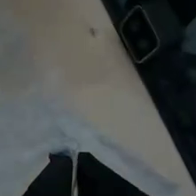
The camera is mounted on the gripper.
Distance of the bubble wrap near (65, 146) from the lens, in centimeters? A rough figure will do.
approx. 27 cm
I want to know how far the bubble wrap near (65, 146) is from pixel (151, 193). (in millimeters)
approx. 91 mm
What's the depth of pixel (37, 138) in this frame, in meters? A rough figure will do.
approx. 0.26 m
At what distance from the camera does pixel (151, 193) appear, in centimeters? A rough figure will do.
approx. 28 cm
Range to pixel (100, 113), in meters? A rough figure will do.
approx. 0.28 m
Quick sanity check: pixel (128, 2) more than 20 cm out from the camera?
yes
